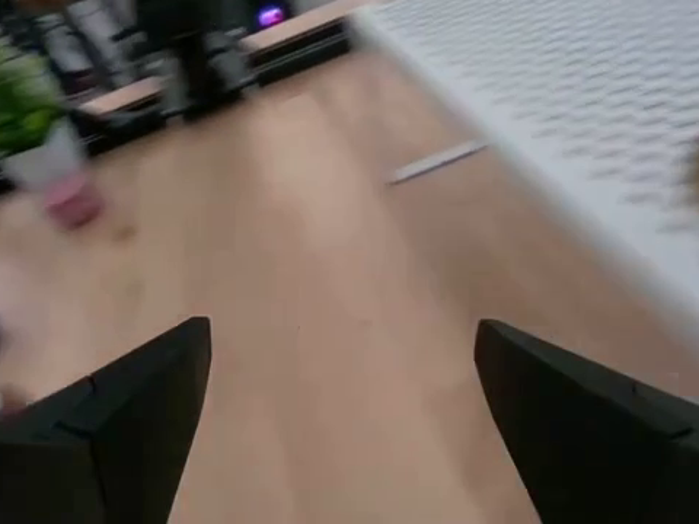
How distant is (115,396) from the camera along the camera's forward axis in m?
0.064

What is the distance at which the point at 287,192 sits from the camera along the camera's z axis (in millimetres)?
456

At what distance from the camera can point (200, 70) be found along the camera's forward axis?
1.883 ft

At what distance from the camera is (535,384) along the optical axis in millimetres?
87

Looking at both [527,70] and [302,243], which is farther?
[302,243]

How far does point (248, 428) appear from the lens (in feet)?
0.997

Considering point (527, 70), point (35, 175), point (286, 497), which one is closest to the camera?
point (527, 70)

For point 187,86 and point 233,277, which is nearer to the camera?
point 233,277

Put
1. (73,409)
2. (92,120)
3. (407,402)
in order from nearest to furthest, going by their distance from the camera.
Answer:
(73,409) → (407,402) → (92,120)

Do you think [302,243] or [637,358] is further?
[302,243]

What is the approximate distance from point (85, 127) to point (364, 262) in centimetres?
43.8

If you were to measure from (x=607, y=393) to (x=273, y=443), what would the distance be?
25.5 centimetres

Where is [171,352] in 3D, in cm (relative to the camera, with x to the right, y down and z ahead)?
(-3.1, 1.6, 8.0)

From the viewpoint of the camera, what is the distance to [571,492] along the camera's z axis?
0.258 feet

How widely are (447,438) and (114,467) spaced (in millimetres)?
245

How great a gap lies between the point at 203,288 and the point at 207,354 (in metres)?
0.307

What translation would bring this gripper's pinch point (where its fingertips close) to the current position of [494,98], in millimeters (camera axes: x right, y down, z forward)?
(66, -93, 113)

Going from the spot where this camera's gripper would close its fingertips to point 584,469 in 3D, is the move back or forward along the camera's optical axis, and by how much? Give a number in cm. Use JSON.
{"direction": "back", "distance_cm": 3.4}

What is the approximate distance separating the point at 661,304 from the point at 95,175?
1.959 ft

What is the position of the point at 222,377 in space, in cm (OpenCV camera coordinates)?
(-9.2, 8.3, 33.3)

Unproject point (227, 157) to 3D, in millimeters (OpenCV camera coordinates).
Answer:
(-138, -118, 521)

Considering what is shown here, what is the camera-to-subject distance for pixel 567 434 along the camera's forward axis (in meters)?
0.079

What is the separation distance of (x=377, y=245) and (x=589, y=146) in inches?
8.37

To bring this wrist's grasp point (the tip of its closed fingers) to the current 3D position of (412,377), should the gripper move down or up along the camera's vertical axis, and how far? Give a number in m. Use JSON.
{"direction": "down", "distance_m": 0.056}

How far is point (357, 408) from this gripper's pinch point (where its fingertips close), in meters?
0.204

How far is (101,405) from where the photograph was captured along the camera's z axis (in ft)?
0.200

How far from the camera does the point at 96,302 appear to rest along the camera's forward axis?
16.22 inches
